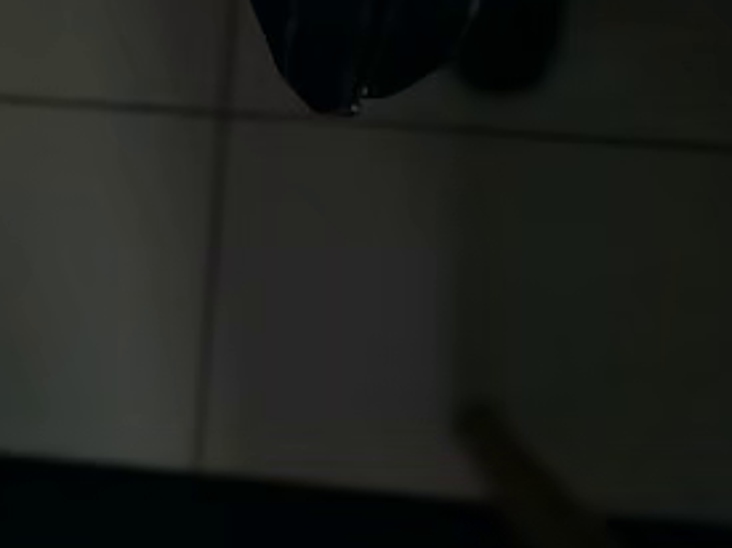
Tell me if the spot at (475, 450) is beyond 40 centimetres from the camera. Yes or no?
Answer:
Yes
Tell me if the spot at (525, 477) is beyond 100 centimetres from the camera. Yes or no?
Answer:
No
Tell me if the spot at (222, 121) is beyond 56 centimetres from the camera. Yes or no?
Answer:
Yes
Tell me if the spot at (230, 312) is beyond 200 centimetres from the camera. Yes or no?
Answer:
No
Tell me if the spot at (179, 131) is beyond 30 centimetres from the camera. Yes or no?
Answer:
Yes
